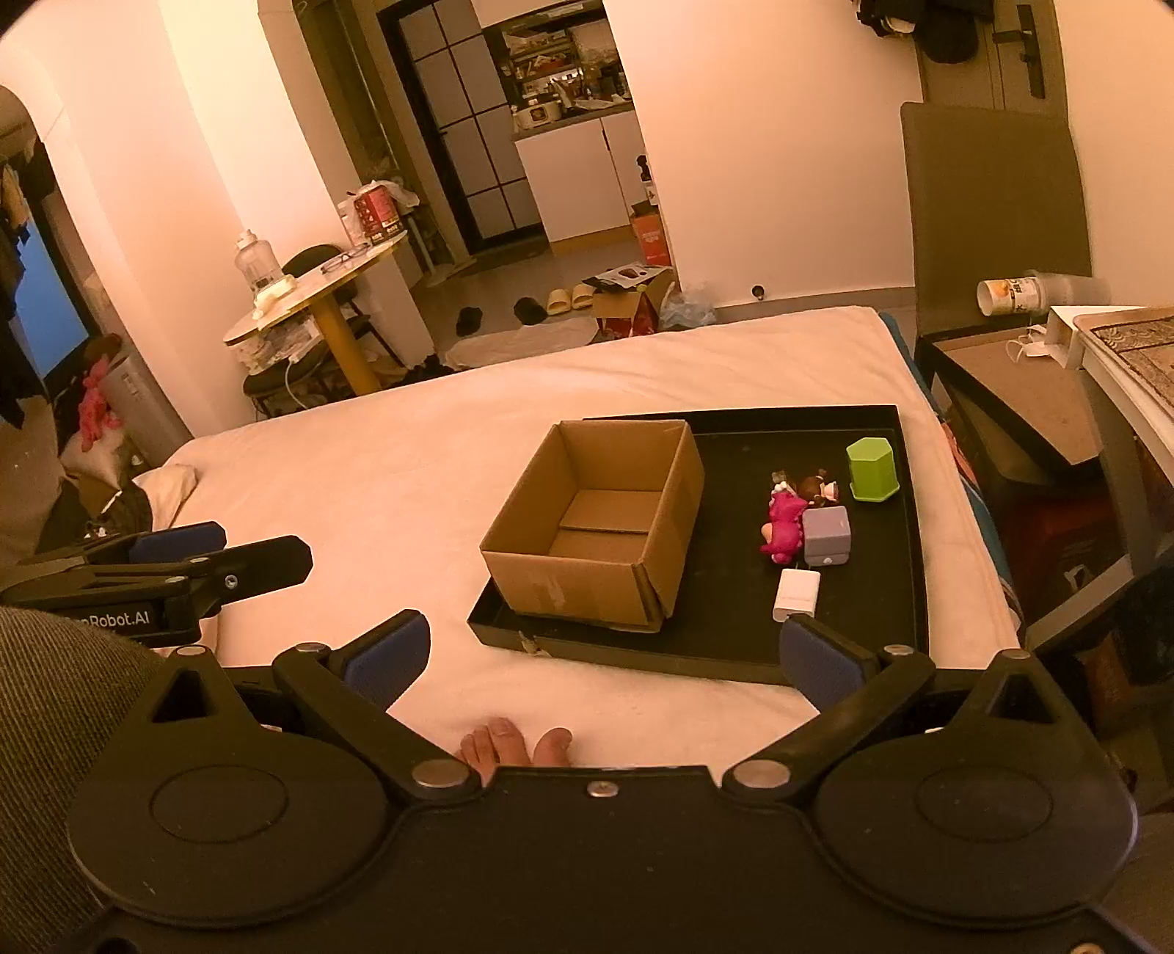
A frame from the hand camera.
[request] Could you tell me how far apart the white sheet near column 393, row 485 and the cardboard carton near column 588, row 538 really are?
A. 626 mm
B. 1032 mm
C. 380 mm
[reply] C.
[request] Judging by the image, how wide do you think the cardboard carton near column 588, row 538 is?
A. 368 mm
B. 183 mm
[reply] B.
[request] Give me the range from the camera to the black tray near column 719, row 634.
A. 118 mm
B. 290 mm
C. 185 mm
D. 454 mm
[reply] D.
